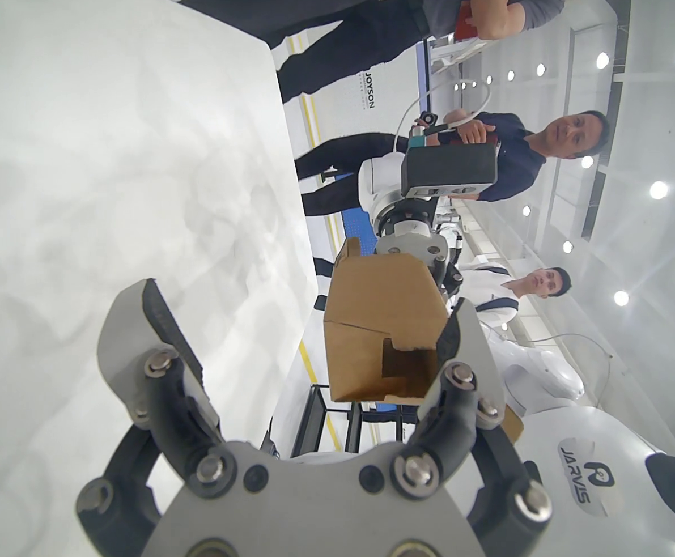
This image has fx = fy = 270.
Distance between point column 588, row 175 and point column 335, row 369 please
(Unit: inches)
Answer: 205.9 in.
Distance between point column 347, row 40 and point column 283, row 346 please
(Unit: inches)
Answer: 47.8 in.
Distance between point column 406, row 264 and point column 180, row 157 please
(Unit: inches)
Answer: 10.5 in.
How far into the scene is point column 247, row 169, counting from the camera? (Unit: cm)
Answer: 43.1 cm.
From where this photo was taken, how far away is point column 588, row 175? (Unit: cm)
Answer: 380.3 cm.
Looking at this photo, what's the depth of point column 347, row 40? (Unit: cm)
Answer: 106.7 cm.
